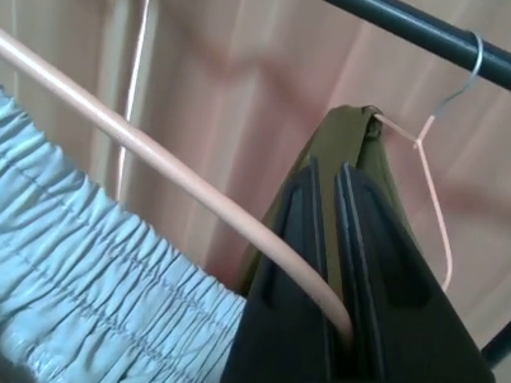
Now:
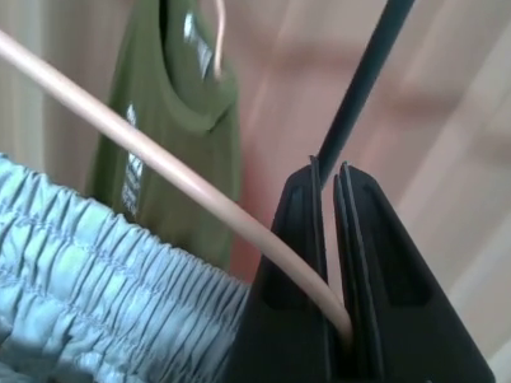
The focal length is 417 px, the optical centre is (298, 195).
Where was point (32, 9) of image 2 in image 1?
[226, 134]
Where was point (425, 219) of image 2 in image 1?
out of view
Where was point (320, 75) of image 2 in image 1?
[479, 232]
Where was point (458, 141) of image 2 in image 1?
out of view
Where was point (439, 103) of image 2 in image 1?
out of view
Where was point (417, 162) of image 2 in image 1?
out of view
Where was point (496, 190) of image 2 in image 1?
out of view
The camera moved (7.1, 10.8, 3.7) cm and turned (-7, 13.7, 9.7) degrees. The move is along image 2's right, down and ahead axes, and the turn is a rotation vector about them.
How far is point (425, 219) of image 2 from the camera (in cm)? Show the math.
Match in image 1: out of view, so can't triangulate
Estimated depth ~ 69.9 cm
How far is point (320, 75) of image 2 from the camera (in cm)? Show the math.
Match in image 1: (479, 232)
Lens distortion: small
With the camera's turn undone = (479, 232) rotated by (7, -13.7, -9.7) degrees = (369, 159)
Parallax in y = 159 - 75 = 84 px
Pixels from centre = 159 - 195 = -36 px
Depth = (focal length * move down - pixels from centre * move ahead) / parallax = (417 * 10.8 - (-36) * 3.7) / 84 = (4503.6 - (-133.2)) / 84 = 4636.8 / 84 = 55.2 cm
